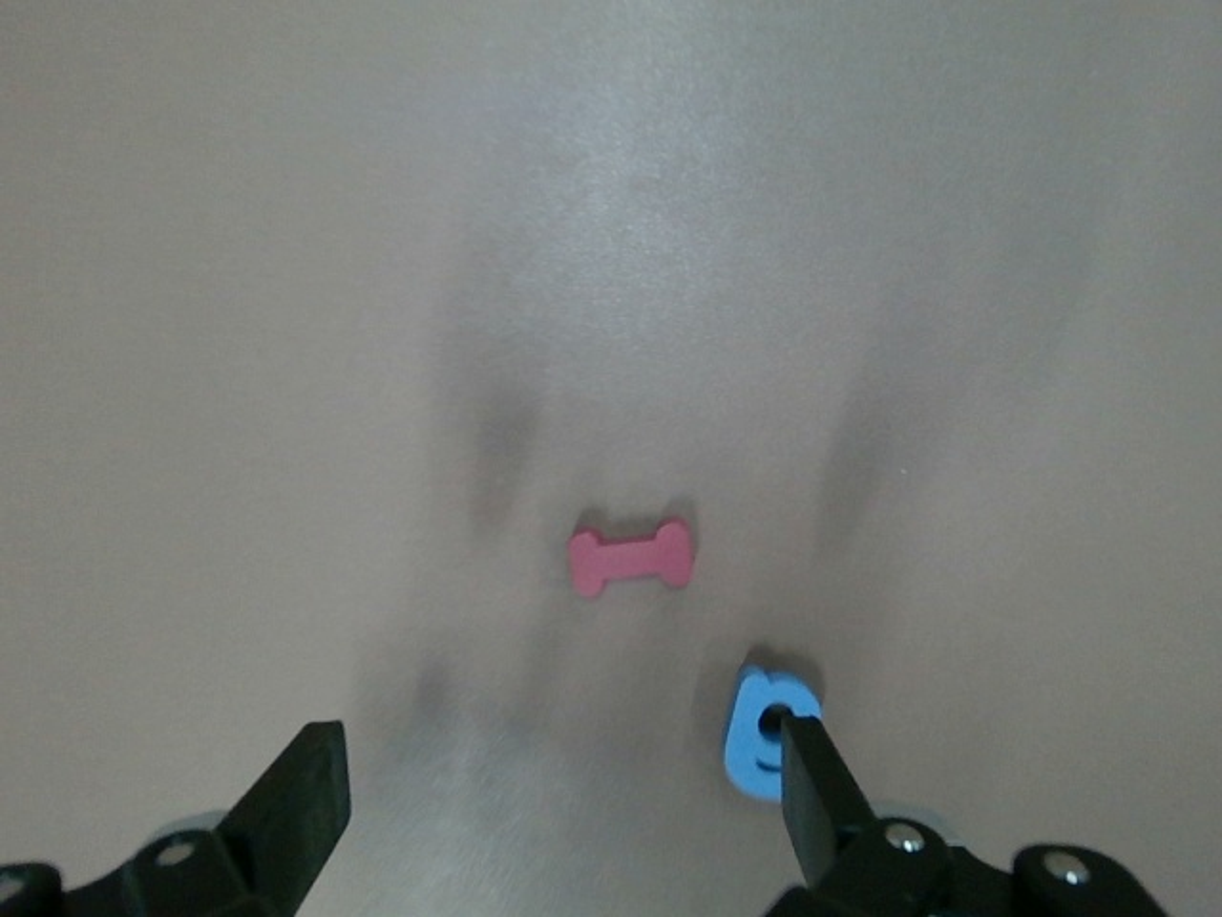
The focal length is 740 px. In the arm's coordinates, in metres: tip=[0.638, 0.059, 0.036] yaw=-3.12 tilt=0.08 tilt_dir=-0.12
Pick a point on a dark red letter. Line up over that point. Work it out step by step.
Dark red letter: pixel (631, 558)
Spot straight below the gripper: (587, 658)
Gap right in the image ≈ 0.013 m
Gap up in the image ≈ 0.030 m
Image right, in the arm's axes = (cos(yaw), sin(yaw)) = (cos(-3.12), sin(-3.12)) = (-1.000, -0.022)
Image up, in the arm's axes = (-sin(yaw), cos(yaw)) = (0.022, -1.000)
Move = gap right * image right + gap up * image up = 0.013 * (-1.000, -0.022) + 0.030 * (0.022, -1.000) = (-0.012, -0.030) m
Goal = tip + move = (0.638, 0.059) + (-0.012, -0.030) = (0.626, 0.029) m
Distance to move = sqrt((-0.012)^2 + (-0.030)^2) = 0.032 m
Already lined up (within 0.02 m)? 0.032 >= 0.02, so no
